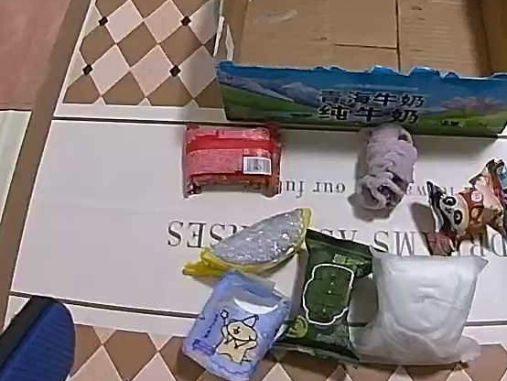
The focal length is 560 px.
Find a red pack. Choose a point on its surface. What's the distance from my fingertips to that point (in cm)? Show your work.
Where the fingertips would meet: at (308, 277), depth ≈ 13.1 cm
Red pack: at (231, 157), depth ≈ 58.4 cm
Forward = object depth - fingertip depth = 58.4 - 13.1 = 45.3 cm
Right of the fingertips ≈ -8.1 cm
Down from the fingertips ≈ -0.6 cm
Straight-line distance = sqrt(forward^2 + right^2 + down^2) = sqrt(45.3^2 + (-8.1)^2 + (-0.6)^2) = 46.0 cm
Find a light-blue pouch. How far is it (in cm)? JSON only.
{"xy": [235, 327], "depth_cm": 49.2}
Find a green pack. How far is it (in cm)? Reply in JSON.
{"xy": [327, 292], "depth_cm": 51.5}
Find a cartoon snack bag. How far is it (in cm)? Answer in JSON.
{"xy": [474, 210], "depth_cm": 57.5}
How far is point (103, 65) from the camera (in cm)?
66.4
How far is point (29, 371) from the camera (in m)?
0.089
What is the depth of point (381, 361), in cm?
49.5
